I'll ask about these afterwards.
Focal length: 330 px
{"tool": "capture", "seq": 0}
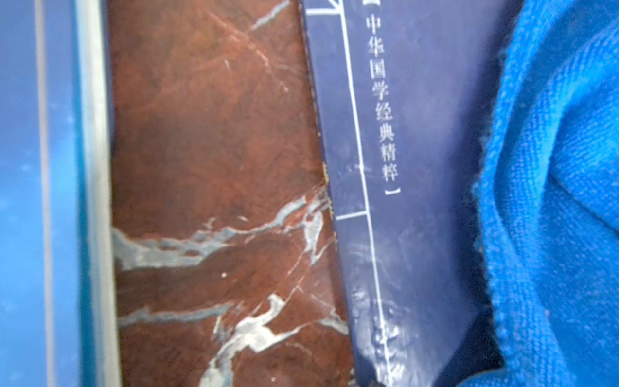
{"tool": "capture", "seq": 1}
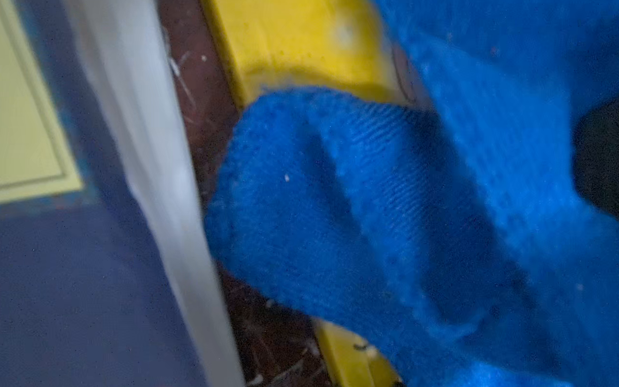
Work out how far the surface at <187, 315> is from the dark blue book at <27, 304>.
3 cm

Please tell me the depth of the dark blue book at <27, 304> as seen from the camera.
7 cm

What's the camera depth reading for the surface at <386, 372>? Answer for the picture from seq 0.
9 cm

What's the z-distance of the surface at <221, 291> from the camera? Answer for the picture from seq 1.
9 cm

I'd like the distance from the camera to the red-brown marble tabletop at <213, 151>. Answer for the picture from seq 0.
9 cm

